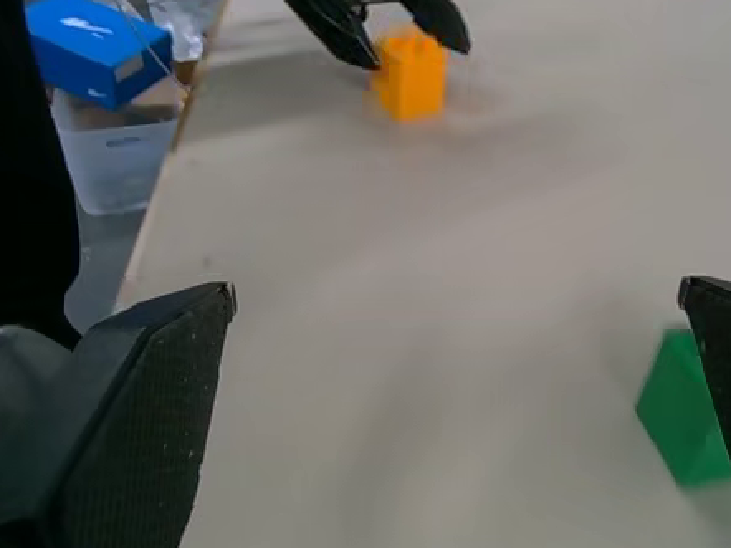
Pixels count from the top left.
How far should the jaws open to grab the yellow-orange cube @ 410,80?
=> Approx. 1.8 inches.
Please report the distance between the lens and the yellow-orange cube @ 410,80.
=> Approx. 15.2 inches.
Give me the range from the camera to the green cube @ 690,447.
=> Approx. 7.4 inches.
